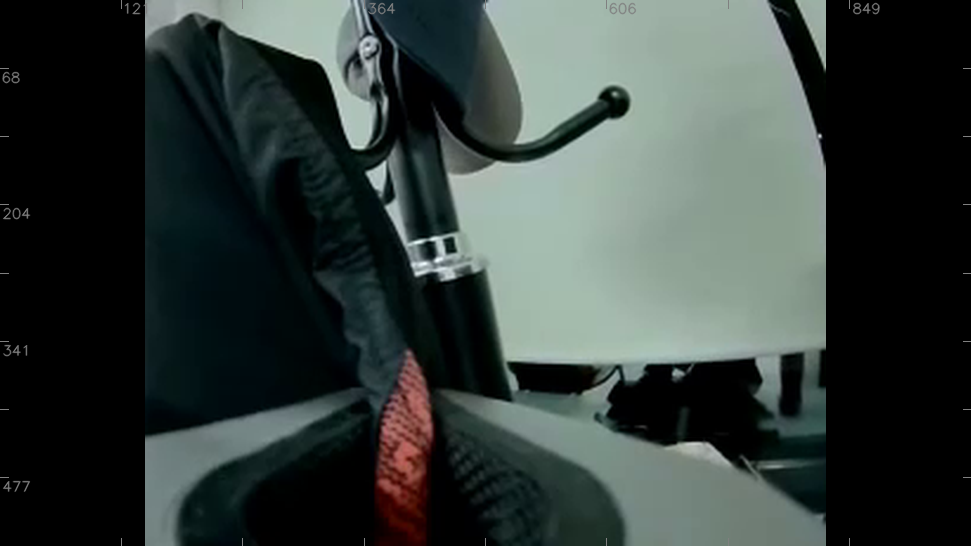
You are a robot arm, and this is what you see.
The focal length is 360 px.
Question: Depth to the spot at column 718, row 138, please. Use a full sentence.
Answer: The spot at column 718, row 138 sits 39.6 centimetres from the camera.

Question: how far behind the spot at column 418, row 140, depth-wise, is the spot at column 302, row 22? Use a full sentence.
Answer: From the viewpoint, the spot at column 302, row 22 is farther than the spot at column 418, row 140 by approximately 60.7 centimetres.

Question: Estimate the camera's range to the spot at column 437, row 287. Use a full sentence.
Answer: The distance between the lens and the spot at column 437, row 287 is 17.9 centimetres.

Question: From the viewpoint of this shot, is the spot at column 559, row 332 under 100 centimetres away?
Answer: yes

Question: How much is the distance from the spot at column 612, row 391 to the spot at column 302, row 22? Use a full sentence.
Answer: From the spot at column 612, row 391 to the spot at column 302, row 22 it is 131.8 centimetres.

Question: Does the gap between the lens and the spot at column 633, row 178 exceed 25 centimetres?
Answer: yes

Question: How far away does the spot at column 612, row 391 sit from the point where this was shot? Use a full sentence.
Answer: Relative to the camera, the spot at column 612, row 391 sits at a depth of 89.7 centimetres.

